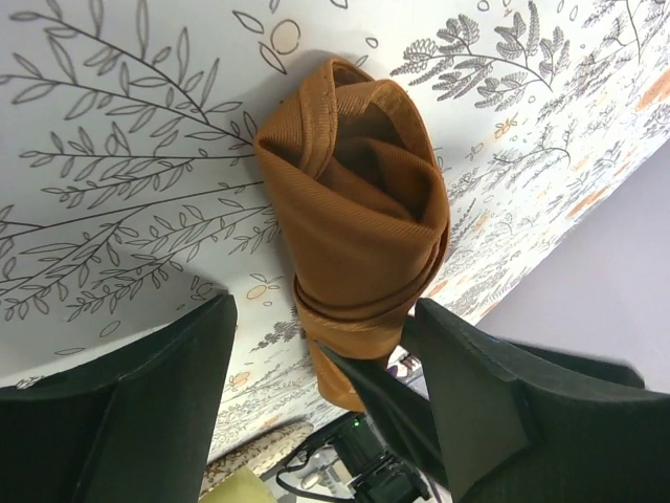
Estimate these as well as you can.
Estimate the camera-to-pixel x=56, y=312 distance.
About 4.1 inches
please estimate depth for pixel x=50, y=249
About 3.5 inches
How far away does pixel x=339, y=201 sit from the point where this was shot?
About 4.0 inches
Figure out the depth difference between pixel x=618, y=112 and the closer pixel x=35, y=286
About 7.0 inches
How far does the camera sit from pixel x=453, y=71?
About 5.1 inches
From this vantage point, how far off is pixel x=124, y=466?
About 2.8 inches
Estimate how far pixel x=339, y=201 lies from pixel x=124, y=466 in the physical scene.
About 2.8 inches
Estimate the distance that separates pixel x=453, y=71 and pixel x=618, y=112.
About 8.5 inches
